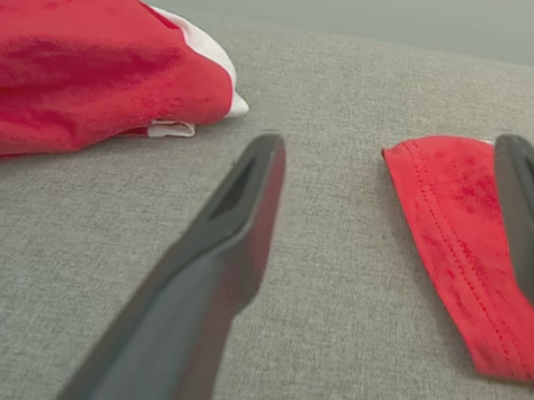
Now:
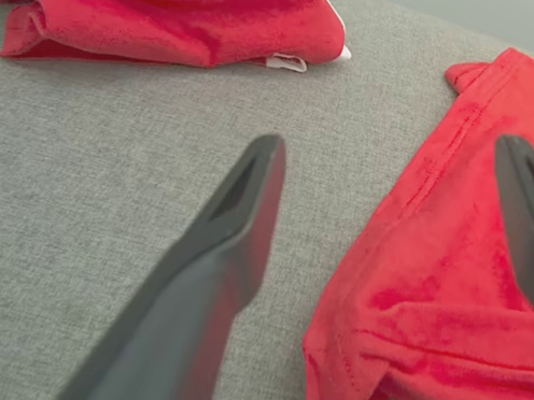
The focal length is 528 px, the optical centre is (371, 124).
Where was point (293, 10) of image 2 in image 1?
[157, 71]
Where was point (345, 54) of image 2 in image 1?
[237, 107]
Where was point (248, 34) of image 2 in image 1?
[107, 108]
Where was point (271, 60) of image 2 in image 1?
[153, 129]
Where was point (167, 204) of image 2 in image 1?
out of view
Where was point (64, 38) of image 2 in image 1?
out of view
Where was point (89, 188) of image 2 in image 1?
out of view
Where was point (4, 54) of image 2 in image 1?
out of view
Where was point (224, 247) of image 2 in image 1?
on the gripper
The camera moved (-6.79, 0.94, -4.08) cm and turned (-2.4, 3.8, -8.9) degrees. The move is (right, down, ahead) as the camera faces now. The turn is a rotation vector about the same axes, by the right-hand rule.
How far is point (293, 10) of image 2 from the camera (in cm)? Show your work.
Match in image 1: (157, 71)
Lens distortion: small
Without the rotation = (157, 71) rotated by (2.4, -3.8, 8.9) degrees = (127, 10)
Disparity in x = 127 - 293 = -166 px
Pixels from centre = 127 - 371 = -244 px
Depth = (focal length * move right - pixels from centre * move ahead) / disparity = (528 * (-6.79) - (-244) * (-4.08)) / (-166) = (-3585.12 - 995.52) / (-166) = -4580.64 / (-166) = 27.6 cm
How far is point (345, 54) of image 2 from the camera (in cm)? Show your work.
Match in image 1: (237, 107)
Lens distortion: small
Without the rotation = (237, 107) rotated by (2.4, -3.8, 8.9) degrees = (205, 61)
Disparity in x = 205 - 345 = -140 px
Pixels from centre = 205 - 371 = -166 px
Depth = (focal length * move right - pixels from centre * move ahead) / disparity = (528 * (-6.79) - (-166) * (-4.08)) / (-140) = (-3585.12 - 677.28) / (-140) = -4262.4 / (-140) = 30.4 cm
